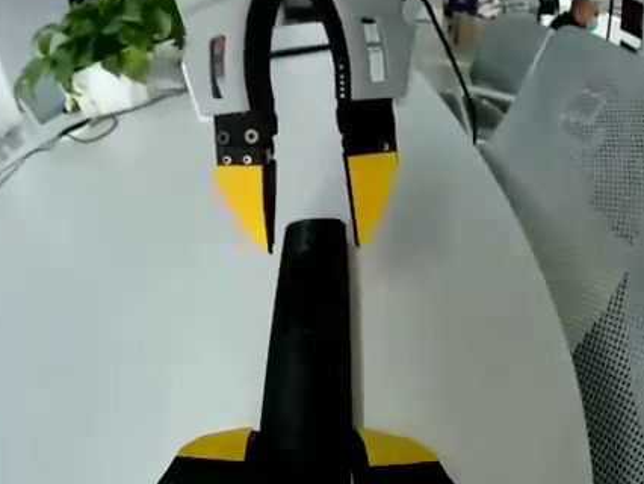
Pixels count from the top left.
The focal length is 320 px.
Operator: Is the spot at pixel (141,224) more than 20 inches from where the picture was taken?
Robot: No.
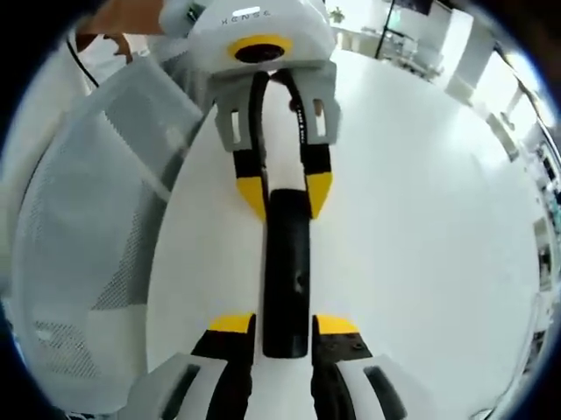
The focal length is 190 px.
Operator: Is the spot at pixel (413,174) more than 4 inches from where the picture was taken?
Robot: Yes.
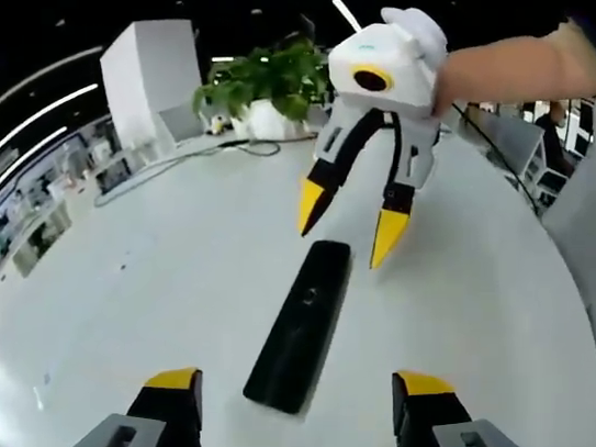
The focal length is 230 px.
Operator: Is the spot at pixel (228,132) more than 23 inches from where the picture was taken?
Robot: Yes.
